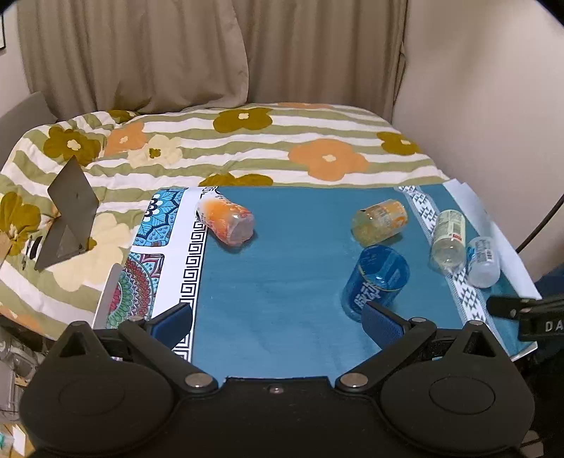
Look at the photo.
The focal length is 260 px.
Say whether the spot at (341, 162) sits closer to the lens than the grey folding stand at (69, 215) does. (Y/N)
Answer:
N
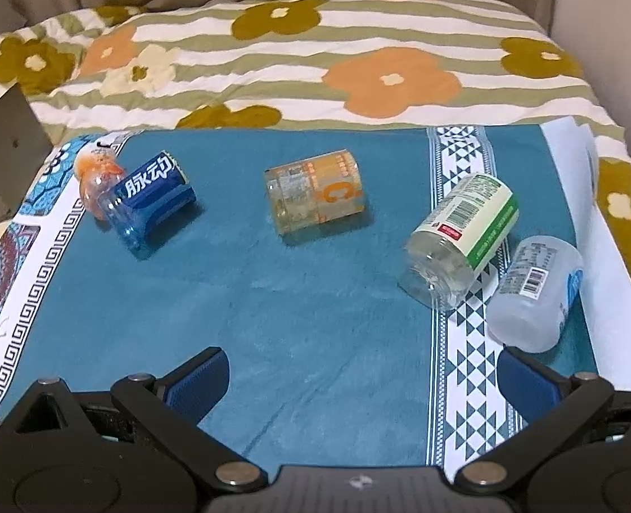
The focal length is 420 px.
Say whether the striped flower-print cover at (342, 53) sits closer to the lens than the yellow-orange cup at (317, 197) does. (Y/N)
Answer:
N
